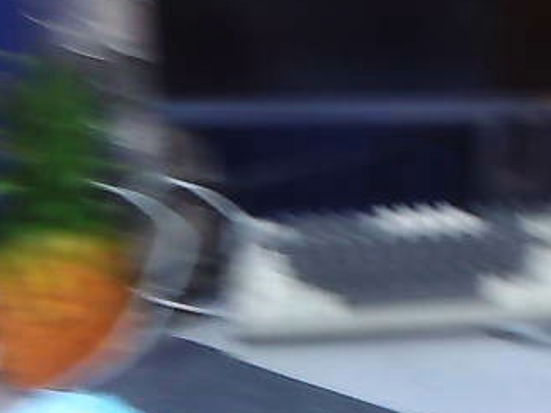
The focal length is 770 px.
Tell me how far into the scene the point at (53,17) sits, measured from the camera. [centimeters] Answer in a sentence.
The camera is separated from the point at (53,17) by 58.0cm.
What distance separates the point at (218,386) from the camera? [centimeters] Answer in a sentence.
Seen from the camera, the point at (218,386) lies at a depth of 50.7cm.
Let me know the depth of the point at (109,184). [centimeters] Answer in a sentence.
The camera is separated from the point at (109,184) by 54.4cm.
Distance, the point at (53,17) to the point at (218,386)? [centimeters] Answer in a sentence.
Going straight from the point at (53,17) to the point at (218,386) covers 28.9cm.
What's the distance to the point at (56,136) from the camera position? [centimeters] Answer in a sentence.
The distance between the lens and the point at (56,136) is 49.8cm.
In terms of depth, which comes first from the camera: the point at (272,189) or the point at (415,323)? Answer in a sentence.
The point at (272,189) and the point at (415,323) differ in depth, and the closer of them is the point at (415,323).
